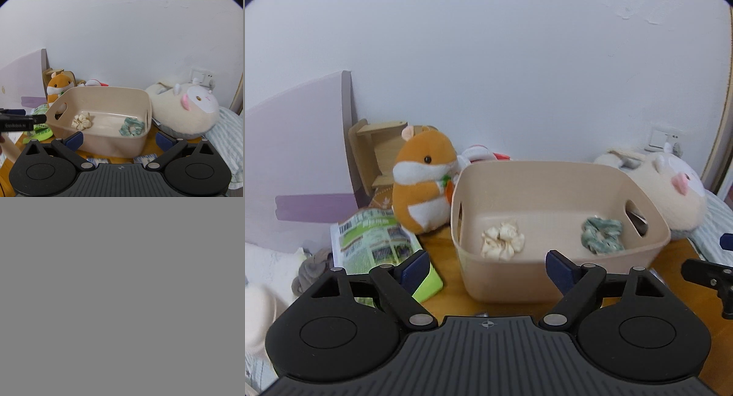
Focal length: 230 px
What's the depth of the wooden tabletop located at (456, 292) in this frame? 31.1 centimetres.
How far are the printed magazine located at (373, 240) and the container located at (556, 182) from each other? 33.5 centimetres.
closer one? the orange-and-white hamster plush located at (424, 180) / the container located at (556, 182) The orange-and-white hamster plush.
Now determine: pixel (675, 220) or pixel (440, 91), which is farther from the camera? Pixel (440, 91).
